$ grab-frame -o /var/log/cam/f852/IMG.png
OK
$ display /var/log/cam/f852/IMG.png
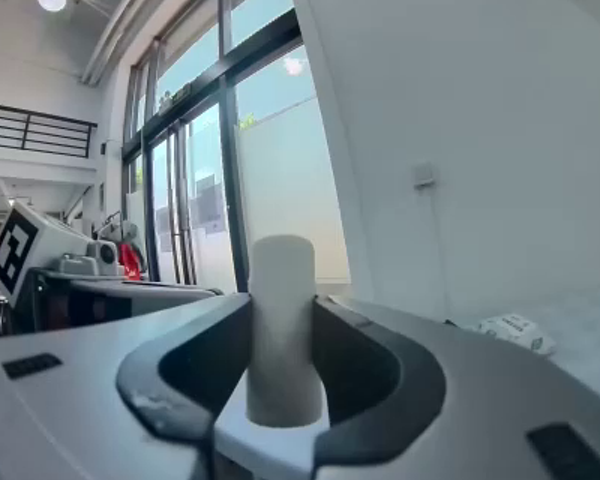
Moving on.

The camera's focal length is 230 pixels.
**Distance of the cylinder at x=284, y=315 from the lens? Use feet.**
~0.4 ft.

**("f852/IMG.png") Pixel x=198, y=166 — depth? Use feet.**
~6.4 ft.

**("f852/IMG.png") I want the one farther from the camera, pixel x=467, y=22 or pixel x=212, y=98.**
Pixel x=212, y=98.

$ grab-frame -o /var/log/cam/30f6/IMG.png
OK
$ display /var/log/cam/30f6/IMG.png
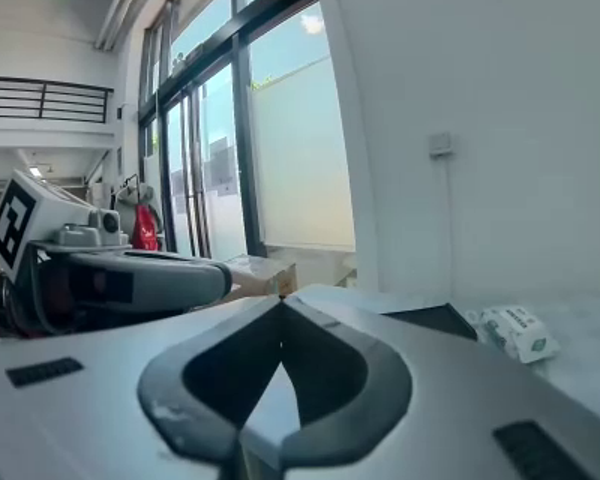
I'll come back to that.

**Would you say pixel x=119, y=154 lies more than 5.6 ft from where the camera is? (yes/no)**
Yes.

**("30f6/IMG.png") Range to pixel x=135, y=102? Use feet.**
~8.8 ft.

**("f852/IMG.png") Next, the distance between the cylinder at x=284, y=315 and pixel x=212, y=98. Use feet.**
~7.4 ft.

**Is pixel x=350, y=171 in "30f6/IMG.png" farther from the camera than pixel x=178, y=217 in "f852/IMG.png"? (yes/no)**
No.

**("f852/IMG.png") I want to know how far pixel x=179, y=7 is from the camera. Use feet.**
~6.2 ft.

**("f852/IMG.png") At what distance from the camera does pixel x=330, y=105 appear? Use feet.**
~3.0 ft.

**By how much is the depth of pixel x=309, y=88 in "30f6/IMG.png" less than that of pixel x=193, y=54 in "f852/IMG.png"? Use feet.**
2.3 ft.

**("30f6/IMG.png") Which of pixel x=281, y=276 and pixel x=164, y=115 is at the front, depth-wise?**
Pixel x=281, y=276.

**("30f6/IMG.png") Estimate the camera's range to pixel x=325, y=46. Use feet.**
~3.6 ft.

